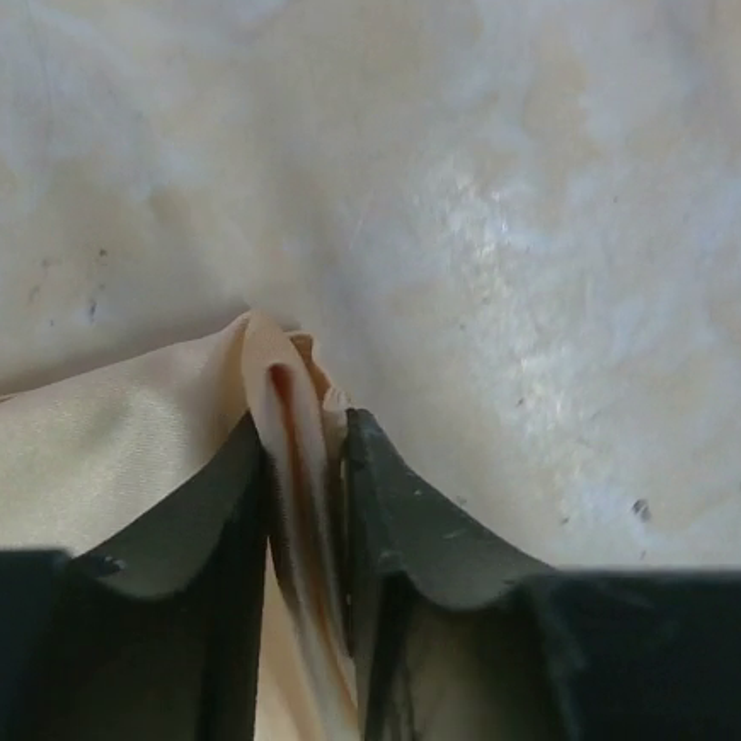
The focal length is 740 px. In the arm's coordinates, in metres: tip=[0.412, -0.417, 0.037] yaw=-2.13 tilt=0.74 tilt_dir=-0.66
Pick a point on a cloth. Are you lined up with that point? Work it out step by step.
Cloth: pixel (28, 469)
Spot straight below the gripper: (308, 427)
Gap right in the image ≈ -0.059 m
Gap up in the image ≈ -0.010 m
Image right, in the arm's axes = (cos(yaw), sin(yaw)) = (cos(-2.13), sin(-2.13)) = (-0.531, -0.848)
Image up, in the arm's axes = (-sin(yaw), cos(yaw)) = (0.848, -0.531)
Move = gap right × image right + gap up × image up = -0.059 × (-0.531, -0.848) + (-0.010) × (0.848, -0.531) = (0.023, 0.055) m
New position = tip + move = (0.412, -0.417) + (0.023, 0.055) = (0.435, -0.362) m
Length of the move = √(0.023² + 0.055²) = 0.060 m
Lined up (within 0.02 m)? 0.060 ≥ 0.02, so no
